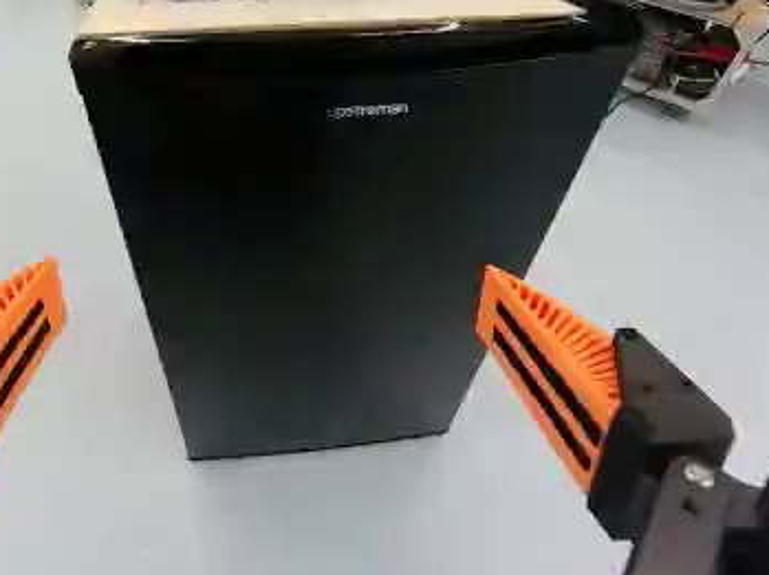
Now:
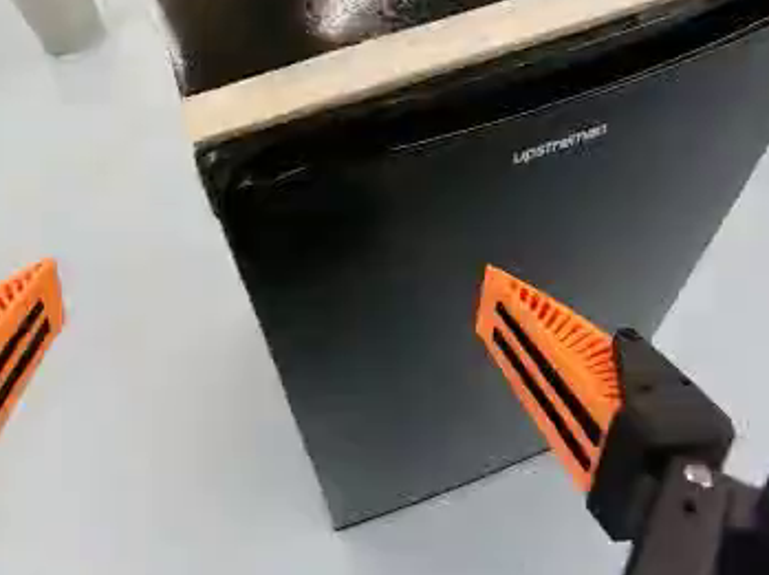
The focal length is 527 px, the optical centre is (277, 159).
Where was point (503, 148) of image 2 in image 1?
[321, 102]
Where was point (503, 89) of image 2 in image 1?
[322, 53]
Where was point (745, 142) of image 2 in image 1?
[550, 164]
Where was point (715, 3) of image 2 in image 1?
[523, 33]
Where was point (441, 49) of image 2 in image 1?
[289, 15]
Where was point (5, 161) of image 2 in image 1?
[7, 86]
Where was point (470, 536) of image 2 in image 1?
[303, 495]
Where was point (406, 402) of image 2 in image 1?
[249, 333]
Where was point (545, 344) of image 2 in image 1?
on the gripper
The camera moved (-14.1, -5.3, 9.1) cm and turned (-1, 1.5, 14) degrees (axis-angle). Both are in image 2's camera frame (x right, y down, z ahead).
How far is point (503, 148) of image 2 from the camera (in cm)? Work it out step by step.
In image 1: (321, 102)
Lens distortion: small
Without the rotation = (321, 102) rotated by (1, -1.5, -14) degrees = (291, 86)
Parallax in x = 291 - 503 = -212 px
Pixels from centre = 291 - 277 = 14 px
Depth = (focal length * move right - pixels from centre * move ahead) / parallax = (527 * (-14.1) - 14 * 9.1) / (-212) = (-7430.7 - 127.4) / (-212) = -7558.1 / (-212) = 35.7 cm
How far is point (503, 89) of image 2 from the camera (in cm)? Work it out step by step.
In image 1: (322, 53)
Lens distortion: small
Without the rotation = (322, 53) rotated by (1, -1.5, -14) degrees = (280, 38)
Parallax in x = 280 - 503 = -223 px
Pixels from centre = 280 - 277 = 3 px
Depth = (focal length * move right - pixels from centre * move ahead) / parallax = (527 * (-14.1) - 3 * 9.1) / (-223) = (-7430.7 - 27.3) / (-223) = -7458 / (-223) = 33.4 cm
